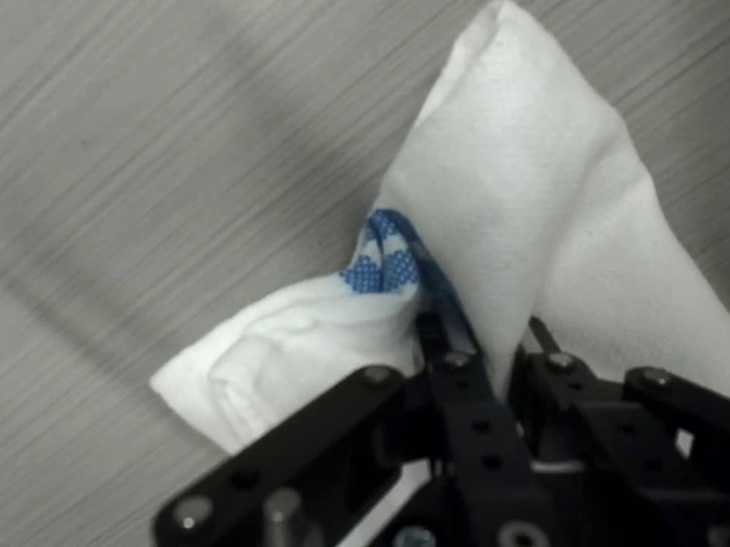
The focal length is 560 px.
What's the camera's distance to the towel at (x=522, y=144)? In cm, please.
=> About 13.4 cm from the camera.
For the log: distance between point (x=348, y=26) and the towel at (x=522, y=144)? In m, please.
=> It comes to 0.057 m.
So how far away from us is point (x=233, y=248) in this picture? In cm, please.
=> I'd estimate 17.5 cm.
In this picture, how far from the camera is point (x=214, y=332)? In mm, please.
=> About 177 mm.
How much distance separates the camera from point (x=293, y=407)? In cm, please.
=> 17.1 cm from the camera.
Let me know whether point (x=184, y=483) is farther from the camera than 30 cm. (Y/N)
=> N
